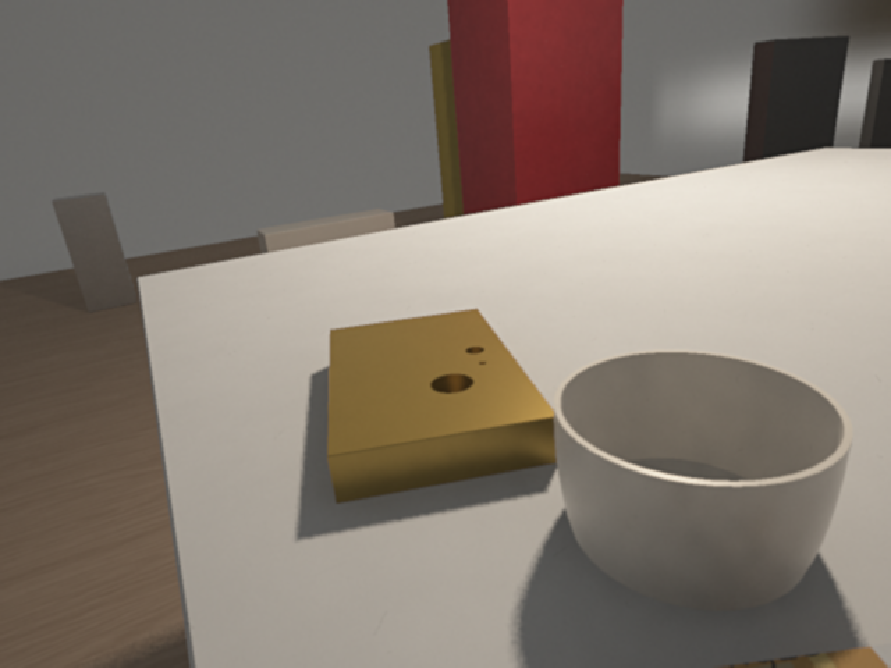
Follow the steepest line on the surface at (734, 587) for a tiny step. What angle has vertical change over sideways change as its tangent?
Roughly 79 degrees.
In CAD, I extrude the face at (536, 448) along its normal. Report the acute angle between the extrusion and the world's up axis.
Roughly 90 degrees.
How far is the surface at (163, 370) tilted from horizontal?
Roughly 0 degrees.
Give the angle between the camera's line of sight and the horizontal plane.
Roughly 21 degrees.
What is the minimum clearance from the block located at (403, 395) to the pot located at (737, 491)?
Roughly 0.014 meters.
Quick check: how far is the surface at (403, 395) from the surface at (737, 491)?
Roughly 0.181 meters.
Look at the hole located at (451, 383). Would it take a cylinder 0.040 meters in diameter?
No.
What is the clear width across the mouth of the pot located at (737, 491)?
Roughly 0.100 meters.
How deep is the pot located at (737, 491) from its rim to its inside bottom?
Roughly 0.055 meters.
